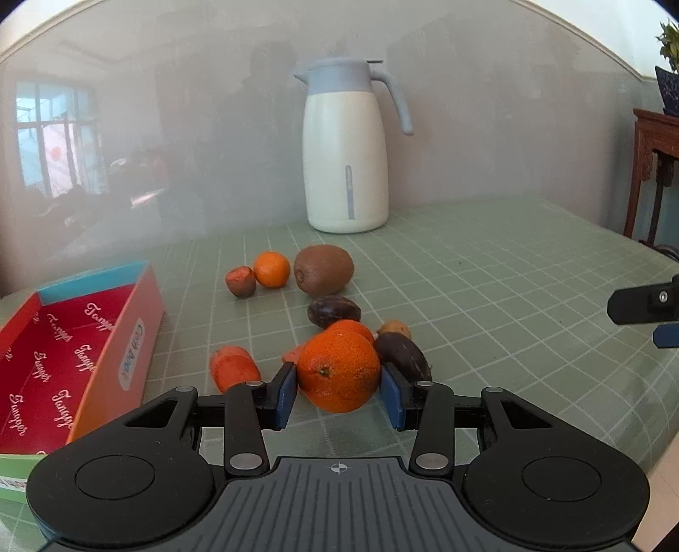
the kiwi distance to camera ... 291 millimetres.
estimated 3D distance, the reddish-brown fruit at (240, 280) to the green checked tablecloth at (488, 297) ... 246 millimetres.
which nearer the grey-blue lid or the reddish-brown fruit ... The reddish-brown fruit.
